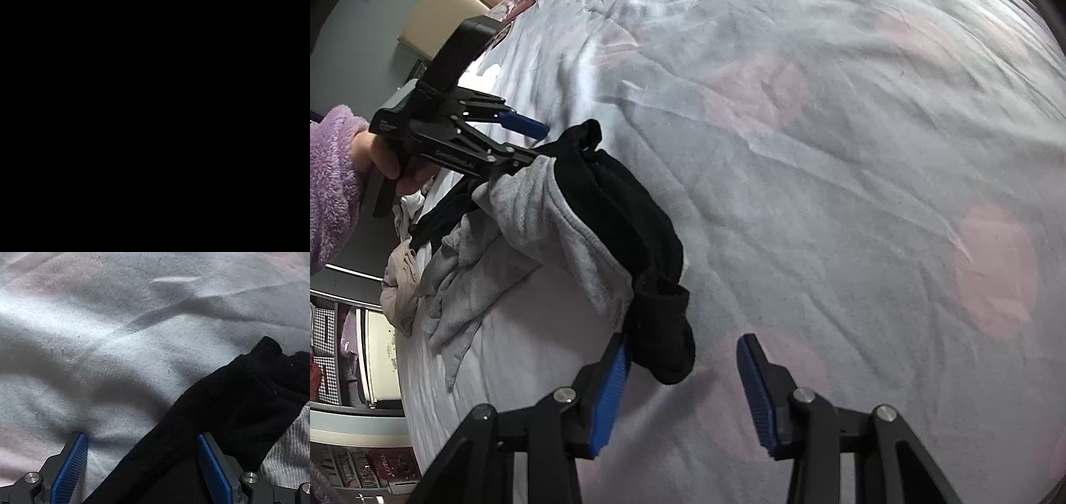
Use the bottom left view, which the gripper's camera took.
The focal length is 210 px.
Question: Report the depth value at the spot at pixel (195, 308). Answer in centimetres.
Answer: 11.9 cm

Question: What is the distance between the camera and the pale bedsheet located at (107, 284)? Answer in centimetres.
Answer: 11.0 cm

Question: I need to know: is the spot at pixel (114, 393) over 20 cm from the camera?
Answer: no

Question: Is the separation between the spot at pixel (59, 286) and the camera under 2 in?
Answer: no

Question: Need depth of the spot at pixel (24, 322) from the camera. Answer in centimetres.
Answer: 10.1 cm

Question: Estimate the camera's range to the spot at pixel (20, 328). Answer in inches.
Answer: 3.9 in

